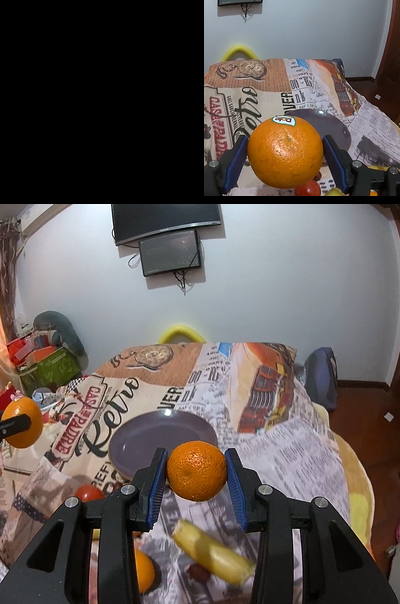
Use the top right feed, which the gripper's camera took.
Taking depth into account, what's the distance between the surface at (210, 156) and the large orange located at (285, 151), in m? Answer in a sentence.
The estimated distance from the large orange located at (285, 151) to the surface at (210, 156) is 0.236 m.

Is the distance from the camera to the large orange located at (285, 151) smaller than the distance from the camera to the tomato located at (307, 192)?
yes

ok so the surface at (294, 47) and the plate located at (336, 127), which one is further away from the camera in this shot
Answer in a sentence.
Between the surface at (294, 47) and the plate located at (336, 127), the more distant from the lens is the surface at (294, 47).

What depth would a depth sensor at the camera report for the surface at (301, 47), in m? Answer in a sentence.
Measured from the camera, the surface at (301, 47) is 1.399 m away.

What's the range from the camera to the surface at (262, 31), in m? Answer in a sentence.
From the look of it, the surface at (262, 31) is 1.136 m from the camera.

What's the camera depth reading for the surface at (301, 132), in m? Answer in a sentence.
Along the camera's viewing axis, the surface at (301, 132) is 0.098 m out.

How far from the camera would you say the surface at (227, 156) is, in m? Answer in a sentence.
The surface at (227, 156) has a depth from the camera of 0.072 m.

